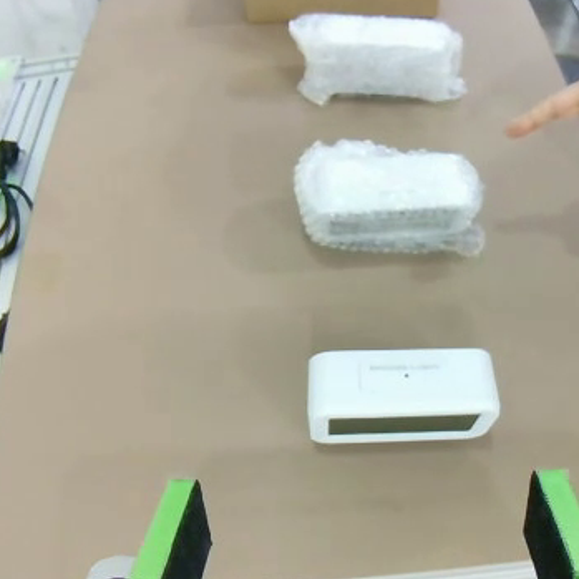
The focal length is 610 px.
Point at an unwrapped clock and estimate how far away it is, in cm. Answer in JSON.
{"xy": [403, 394], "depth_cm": 40.8}
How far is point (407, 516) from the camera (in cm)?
43.9
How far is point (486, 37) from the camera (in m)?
0.70
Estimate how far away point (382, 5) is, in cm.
68.1
